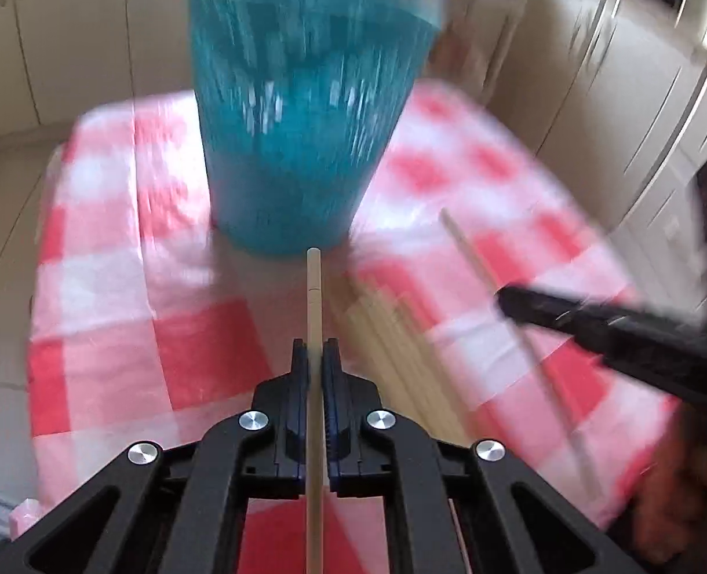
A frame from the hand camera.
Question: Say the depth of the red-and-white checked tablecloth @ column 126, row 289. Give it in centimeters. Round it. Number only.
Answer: 18

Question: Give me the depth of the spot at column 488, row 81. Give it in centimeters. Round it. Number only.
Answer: 82

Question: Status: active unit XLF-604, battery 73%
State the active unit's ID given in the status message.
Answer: XLF-604

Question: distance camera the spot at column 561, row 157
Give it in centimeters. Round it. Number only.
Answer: 80

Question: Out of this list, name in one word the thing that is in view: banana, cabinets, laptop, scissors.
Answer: Cabinets

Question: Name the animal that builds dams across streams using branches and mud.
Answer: The beaver

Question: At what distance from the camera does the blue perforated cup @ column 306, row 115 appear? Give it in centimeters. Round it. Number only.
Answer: 14

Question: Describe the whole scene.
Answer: A black gripper holds a thin wooden stick upright in front of a teal container on a table with a red-and-white checked cloth. More sticks lie on the cloth, and another black tool reaches in from the right. Pale cabinets stand in the blurry background.

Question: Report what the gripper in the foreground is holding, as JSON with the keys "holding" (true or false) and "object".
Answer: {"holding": true, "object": "thin wooden stick"}

